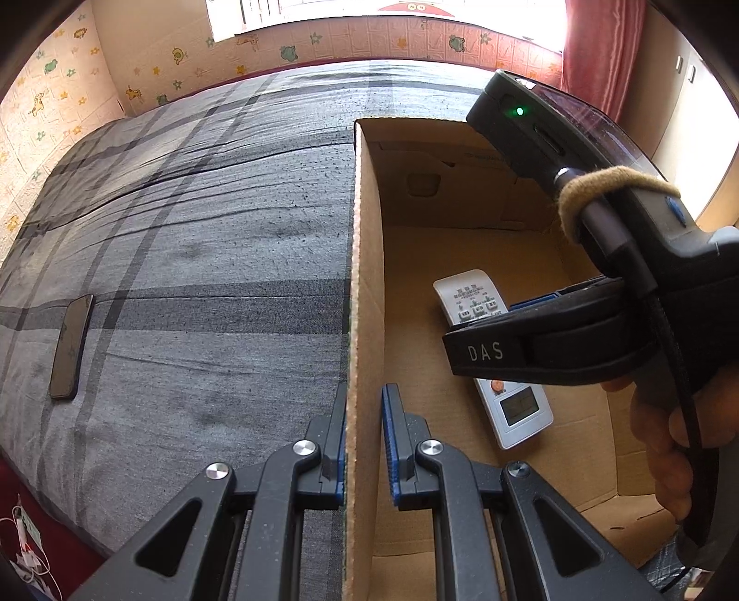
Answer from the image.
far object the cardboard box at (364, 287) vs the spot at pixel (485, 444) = the spot at pixel (485, 444)
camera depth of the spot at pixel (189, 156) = 40.1 cm
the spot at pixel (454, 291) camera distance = 20.4 cm
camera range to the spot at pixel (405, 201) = 24.2 cm
